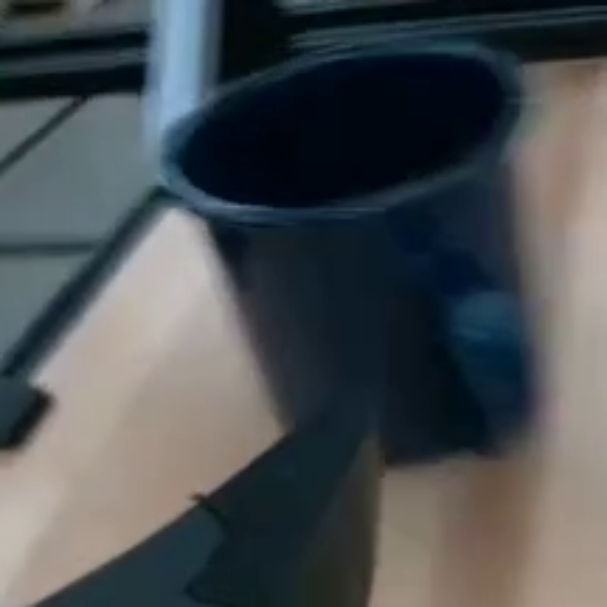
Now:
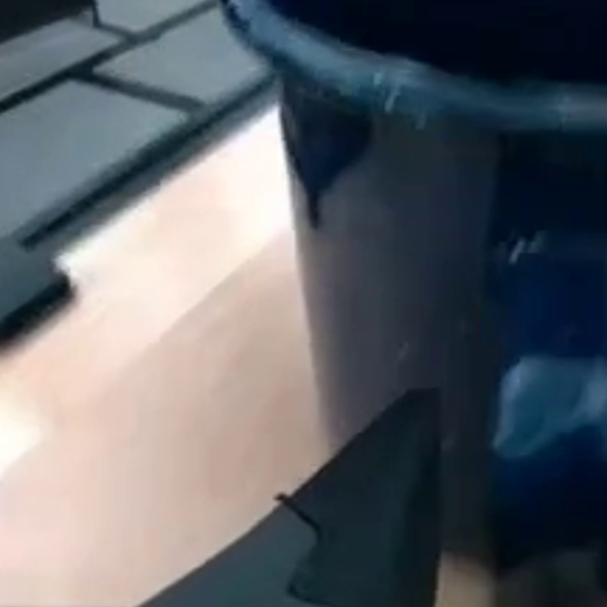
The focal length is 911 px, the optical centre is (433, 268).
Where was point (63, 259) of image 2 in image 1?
[34, 379]
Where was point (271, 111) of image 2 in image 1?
[144, 239]
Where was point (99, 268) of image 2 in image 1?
[62, 378]
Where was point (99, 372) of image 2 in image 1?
[90, 441]
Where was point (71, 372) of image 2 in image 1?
[71, 447]
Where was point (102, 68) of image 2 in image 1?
out of view
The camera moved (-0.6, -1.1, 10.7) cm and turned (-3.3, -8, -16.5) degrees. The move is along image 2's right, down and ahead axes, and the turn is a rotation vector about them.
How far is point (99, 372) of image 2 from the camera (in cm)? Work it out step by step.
Match in image 1: (90, 441)
Lens distortion: small
Without the rotation = (90, 441) rotated by (3.3, 8, 16.5) degrees = (203, 300)
Shift in x = 203 - 99 = 104 px
Pixels from centre = 203 - 433 = -230 px
Depth = (focal length × move right - pixels from centre × move ahead) / shift = (911 × (-0.6) - (-230) × 10.7) / 104 = (-546.6 - (-2461)) / 104 = 1914.4 / 104 = 18.4 cm
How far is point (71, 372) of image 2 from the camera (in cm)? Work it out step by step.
Match in image 1: (71, 447)
Lens distortion: small
Without the rotation = (71, 447) rotated by (3.3, 8, 16.5) degrees = (186, 300)
Shift in x = 186 - 71 = 115 px
Pixels from centre = 186 - 433 = -247 px
Depth = (focal length × move right - pixels from centre × move ahead) / shift = (911 × (-0.6) - (-247) × 10.7) / 115 = (-546.6 - (-2642.9)) / 115 = 2096.3 / 115 = 18.2 cm
